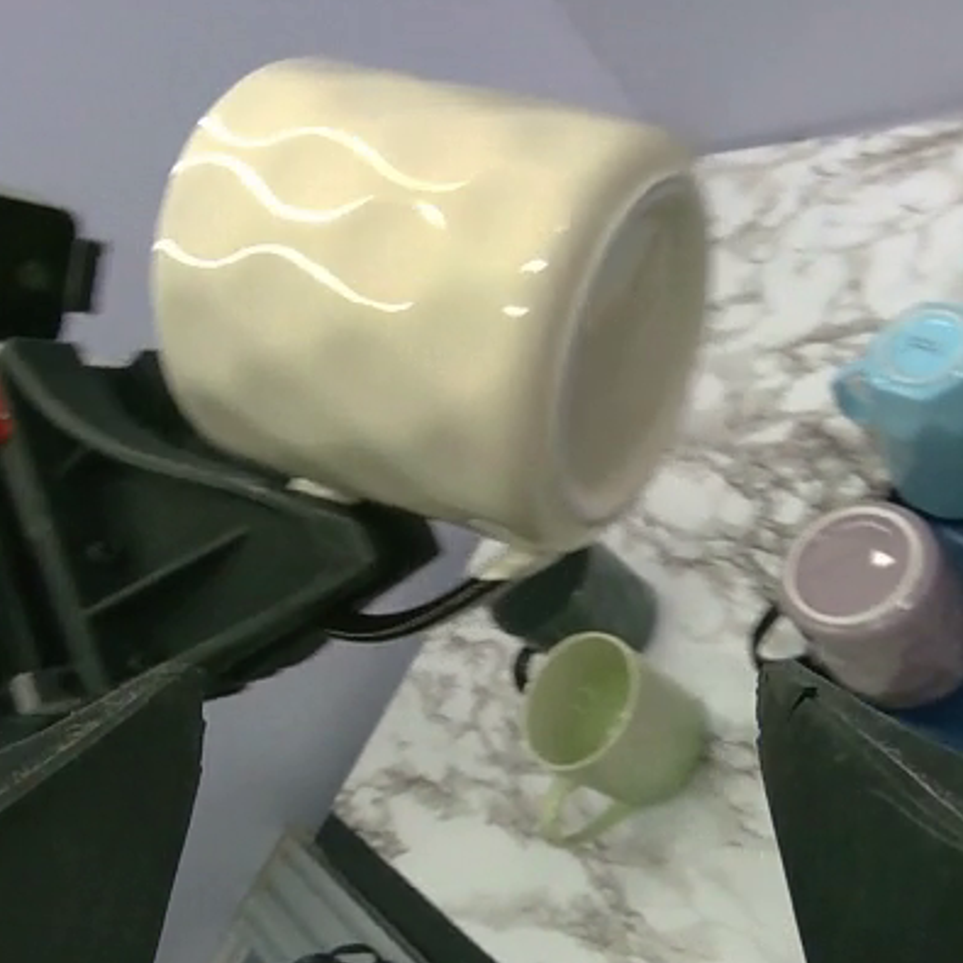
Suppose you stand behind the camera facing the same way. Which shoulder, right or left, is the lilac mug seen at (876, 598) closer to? right
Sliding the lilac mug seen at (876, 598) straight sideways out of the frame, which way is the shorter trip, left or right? right
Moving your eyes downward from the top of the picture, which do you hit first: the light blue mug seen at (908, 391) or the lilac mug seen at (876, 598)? the light blue mug
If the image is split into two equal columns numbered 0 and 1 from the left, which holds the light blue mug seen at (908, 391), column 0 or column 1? column 1
